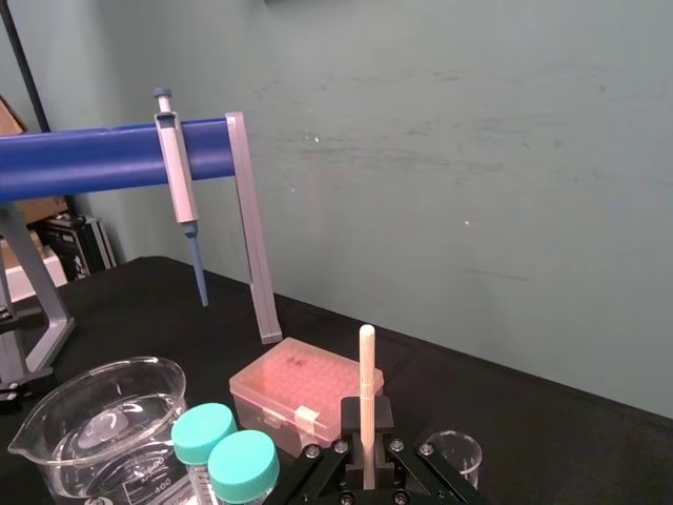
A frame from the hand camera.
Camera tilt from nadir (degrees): 68
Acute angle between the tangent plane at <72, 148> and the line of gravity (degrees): 16
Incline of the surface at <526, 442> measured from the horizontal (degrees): 0
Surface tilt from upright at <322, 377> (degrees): 89
